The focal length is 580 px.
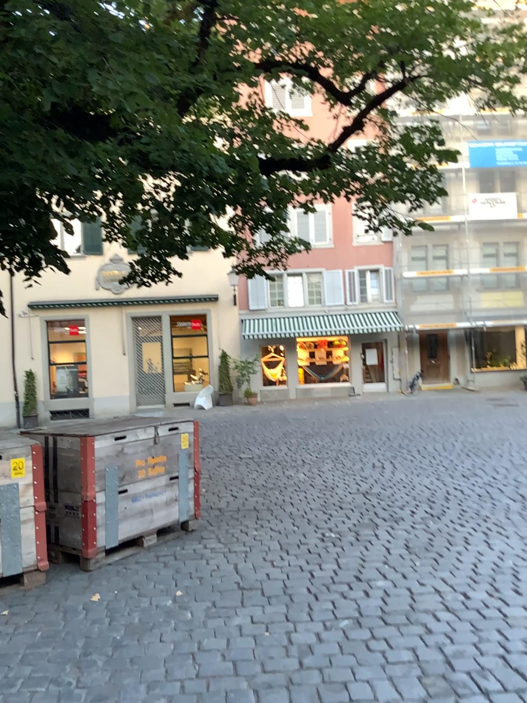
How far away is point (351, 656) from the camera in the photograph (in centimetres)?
278

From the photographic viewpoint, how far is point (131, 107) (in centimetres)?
361

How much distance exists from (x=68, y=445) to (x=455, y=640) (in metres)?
2.85

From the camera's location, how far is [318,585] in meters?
3.62

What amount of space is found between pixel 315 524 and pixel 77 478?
1.95 metres

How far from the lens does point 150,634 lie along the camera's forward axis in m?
3.06

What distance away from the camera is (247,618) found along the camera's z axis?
3207mm

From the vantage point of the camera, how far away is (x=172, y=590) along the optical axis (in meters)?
3.61

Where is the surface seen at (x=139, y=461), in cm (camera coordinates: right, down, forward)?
(-96, 93, 459)

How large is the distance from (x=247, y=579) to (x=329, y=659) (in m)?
1.07

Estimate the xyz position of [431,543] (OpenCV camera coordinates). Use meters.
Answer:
(1.23, 1.46, 4.25)

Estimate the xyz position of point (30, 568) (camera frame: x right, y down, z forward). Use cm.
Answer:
(-152, 147, 380)

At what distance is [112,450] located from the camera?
4.34 m

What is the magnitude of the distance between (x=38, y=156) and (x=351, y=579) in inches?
138

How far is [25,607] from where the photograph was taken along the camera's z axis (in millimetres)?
3461

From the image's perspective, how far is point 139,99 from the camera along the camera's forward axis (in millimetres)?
3566
